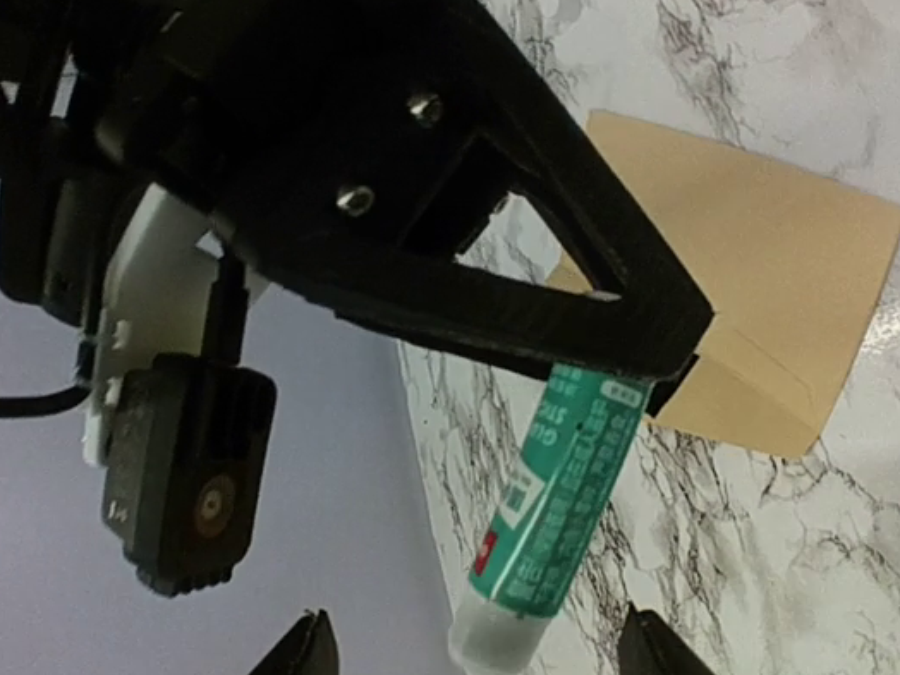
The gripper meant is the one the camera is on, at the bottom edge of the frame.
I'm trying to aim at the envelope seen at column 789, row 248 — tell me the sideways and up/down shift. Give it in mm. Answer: Right: 150 mm, then up: 25 mm.
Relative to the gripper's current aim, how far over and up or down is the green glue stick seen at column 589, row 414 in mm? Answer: Right: 19 mm, then up: 34 mm.
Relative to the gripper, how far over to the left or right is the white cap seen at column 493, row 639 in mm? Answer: Right: 3 mm.
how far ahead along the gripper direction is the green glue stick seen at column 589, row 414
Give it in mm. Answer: 22 mm.
